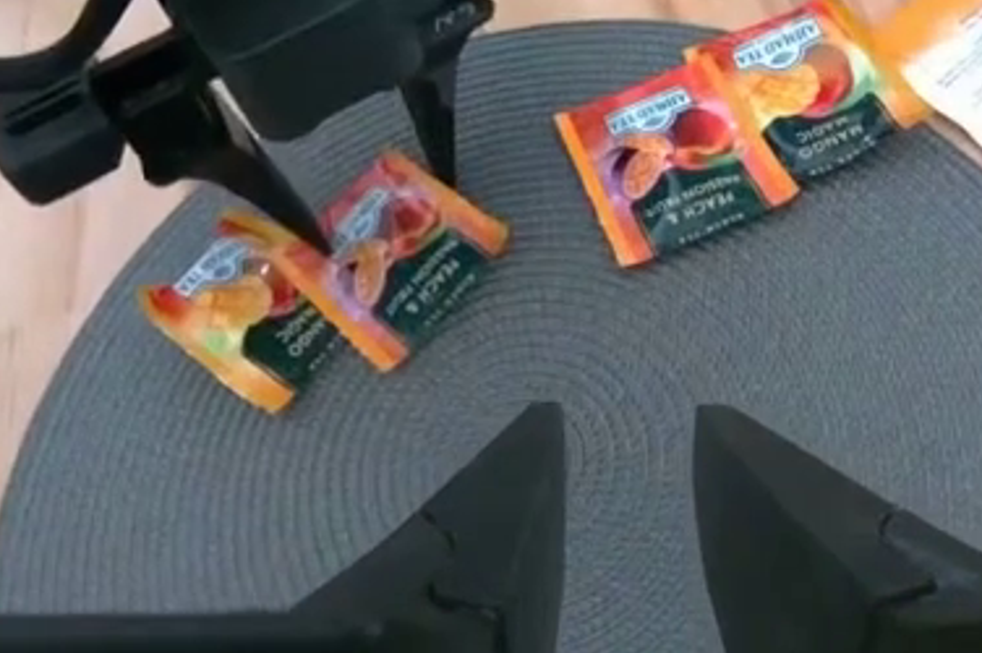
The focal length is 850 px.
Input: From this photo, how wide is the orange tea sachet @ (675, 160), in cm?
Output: I'd say 6.4 cm.
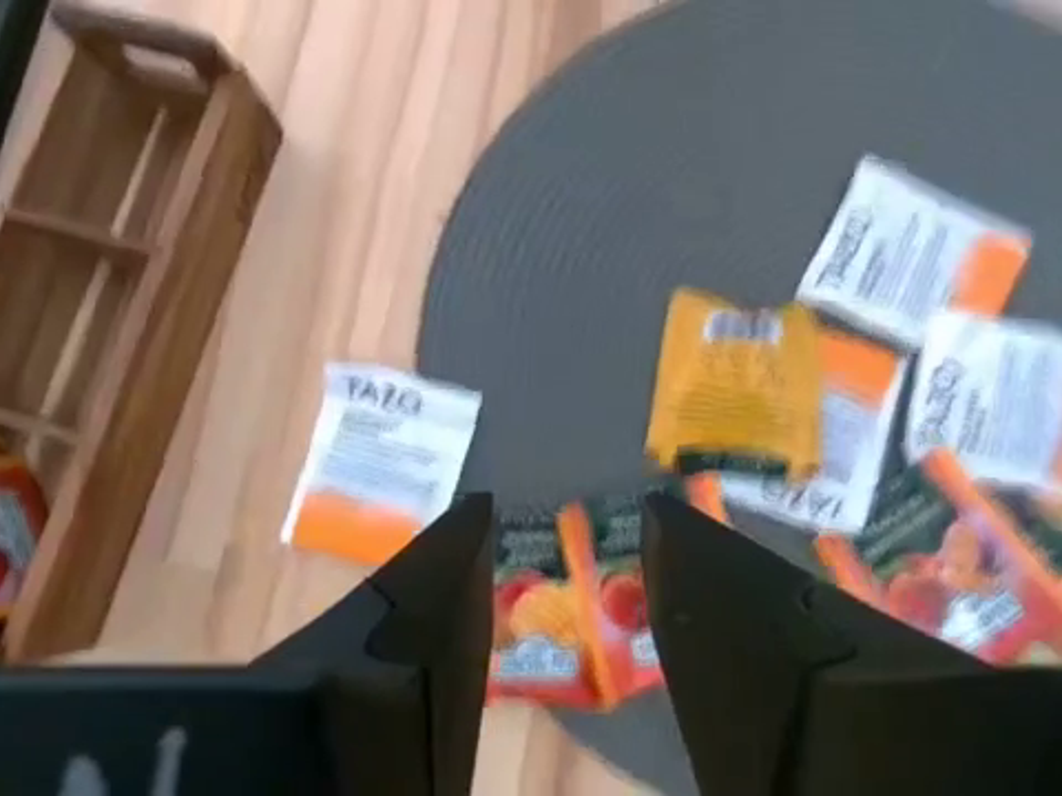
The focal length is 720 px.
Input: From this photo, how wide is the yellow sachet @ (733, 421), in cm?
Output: I'd say 6.4 cm.
